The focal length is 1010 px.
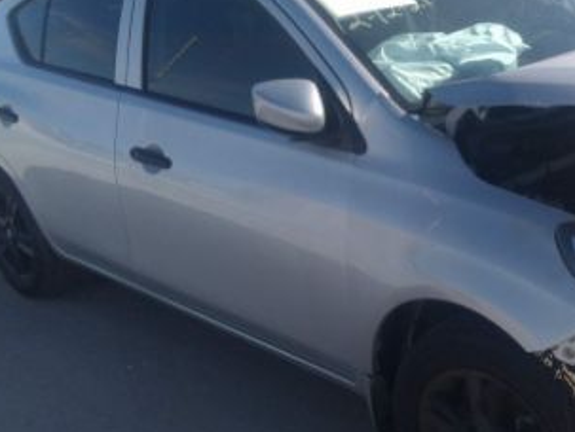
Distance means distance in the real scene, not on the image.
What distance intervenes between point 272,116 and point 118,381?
5.60 feet

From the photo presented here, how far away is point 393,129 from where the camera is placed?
3.09 meters

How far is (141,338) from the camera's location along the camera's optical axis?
15.6 feet

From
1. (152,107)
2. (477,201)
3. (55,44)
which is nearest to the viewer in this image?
(477,201)

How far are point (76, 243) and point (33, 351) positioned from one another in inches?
21.5

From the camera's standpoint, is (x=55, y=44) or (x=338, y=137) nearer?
(x=338, y=137)

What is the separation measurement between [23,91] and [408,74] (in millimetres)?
2159

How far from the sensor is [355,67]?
3.26 meters

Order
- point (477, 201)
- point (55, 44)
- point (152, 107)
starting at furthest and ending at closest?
point (55, 44) > point (152, 107) > point (477, 201)

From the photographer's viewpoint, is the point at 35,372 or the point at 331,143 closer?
the point at 331,143

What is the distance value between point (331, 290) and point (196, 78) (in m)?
1.05

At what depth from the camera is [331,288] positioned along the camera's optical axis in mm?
3263

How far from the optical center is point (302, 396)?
13.3ft

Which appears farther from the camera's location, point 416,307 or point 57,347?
point 57,347

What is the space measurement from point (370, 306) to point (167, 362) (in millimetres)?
1614

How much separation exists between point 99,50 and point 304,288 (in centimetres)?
160

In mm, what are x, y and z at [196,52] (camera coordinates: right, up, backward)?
(-337, 614, -3841)

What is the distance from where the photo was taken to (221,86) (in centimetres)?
372

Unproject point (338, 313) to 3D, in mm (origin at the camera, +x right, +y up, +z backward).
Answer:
(166, -315, -3273)

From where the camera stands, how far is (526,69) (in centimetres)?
290

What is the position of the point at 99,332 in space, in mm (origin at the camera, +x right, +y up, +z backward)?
(-872, -546, -4891)

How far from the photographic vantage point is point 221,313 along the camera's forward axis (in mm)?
3867

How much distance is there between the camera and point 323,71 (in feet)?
10.8
